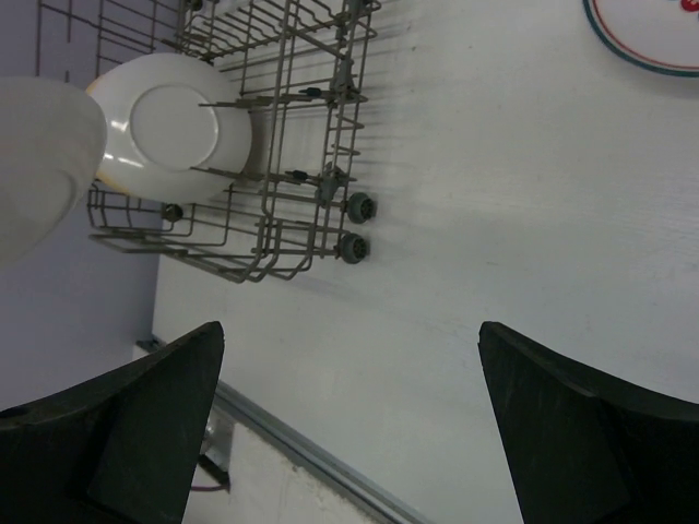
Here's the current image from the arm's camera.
Q: Give me the depth of the point at <296, 260>. I need it in centimeters. Write numbers in words.
A: fifty-eight centimetres
Q: Determine whether the point at <668, 258> is located at a distance greater than 10 centimetres from the camera.
A: yes
Q: how far away is the point at <615, 431> from the camera in this shot
I need it in centimeters. Write numbers in words.
A: seven centimetres
Q: What's the distance from my viewpoint to the point at <121, 84> (centimeters)? Write numbers in words.
A: fifty-three centimetres
Q: Report the depth value at the point at <55, 241>. I need it in centimeters. Write numbers in words.
A: seventy-six centimetres
Q: Range to the point at <465, 207> (centimeters)? Write numbers in words.
A: forty-two centimetres
Q: Estimate the camera's range to the point at <335, 288>. I need it in centimeters. Write numbers in words.
A: fifty-three centimetres
